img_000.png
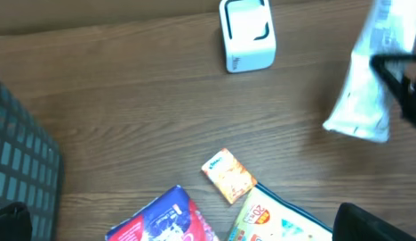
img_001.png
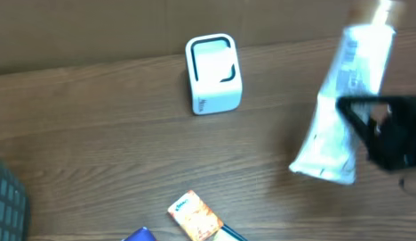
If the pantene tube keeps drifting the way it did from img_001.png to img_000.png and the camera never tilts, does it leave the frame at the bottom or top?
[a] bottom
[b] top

[b] top

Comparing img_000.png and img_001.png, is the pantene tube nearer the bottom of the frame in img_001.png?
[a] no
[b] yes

[b] yes

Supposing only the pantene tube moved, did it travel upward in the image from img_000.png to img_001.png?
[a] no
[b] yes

[a] no

